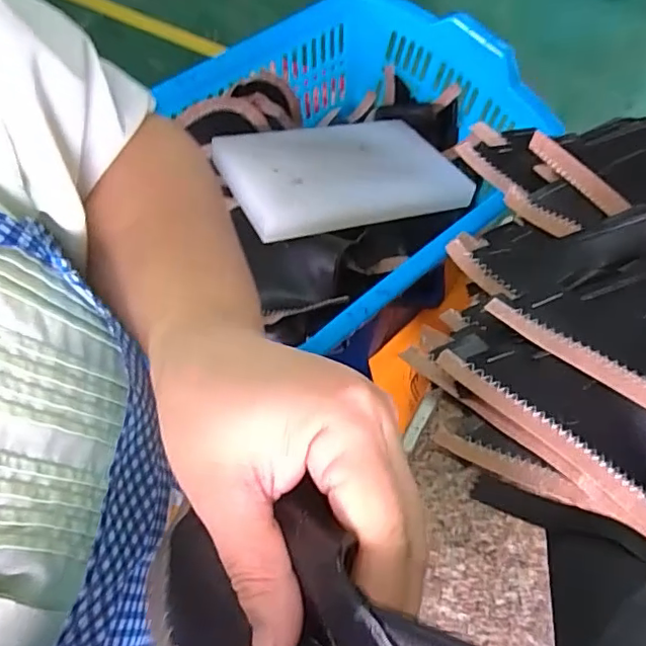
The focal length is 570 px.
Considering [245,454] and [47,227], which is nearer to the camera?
[245,454]

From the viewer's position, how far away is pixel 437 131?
864 millimetres

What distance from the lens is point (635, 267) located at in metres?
0.403

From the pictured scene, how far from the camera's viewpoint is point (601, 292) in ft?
1.305

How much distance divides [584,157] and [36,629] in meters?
0.498

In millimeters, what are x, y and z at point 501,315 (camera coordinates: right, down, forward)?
(122, -5, 391)

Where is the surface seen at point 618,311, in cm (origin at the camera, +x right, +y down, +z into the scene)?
(19.9, -0.8, 38.6)

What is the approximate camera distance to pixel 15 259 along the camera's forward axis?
219mm

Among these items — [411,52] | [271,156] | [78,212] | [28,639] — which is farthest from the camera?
[411,52]

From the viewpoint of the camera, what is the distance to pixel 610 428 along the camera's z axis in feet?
1.206

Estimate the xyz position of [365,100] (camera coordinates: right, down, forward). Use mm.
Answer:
(68, -359, 923)

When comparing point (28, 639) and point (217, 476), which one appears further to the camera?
point (28, 639)

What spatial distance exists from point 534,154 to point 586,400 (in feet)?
0.837

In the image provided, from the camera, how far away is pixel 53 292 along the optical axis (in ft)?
0.759

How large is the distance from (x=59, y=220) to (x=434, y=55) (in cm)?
72.3

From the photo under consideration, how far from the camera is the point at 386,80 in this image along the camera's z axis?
35.17 inches

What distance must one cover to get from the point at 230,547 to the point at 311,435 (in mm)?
41

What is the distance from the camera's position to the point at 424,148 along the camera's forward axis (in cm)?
81.9

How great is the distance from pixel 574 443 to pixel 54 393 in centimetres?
30.3

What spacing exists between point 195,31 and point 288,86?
3.955ft

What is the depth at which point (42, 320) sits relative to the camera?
22.1 centimetres

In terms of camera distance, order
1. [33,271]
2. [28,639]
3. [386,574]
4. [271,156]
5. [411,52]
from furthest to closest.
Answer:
1. [411,52]
2. [271,156]
3. [33,271]
4. [28,639]
5. [386,574]

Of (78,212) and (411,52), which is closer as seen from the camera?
(78,212)
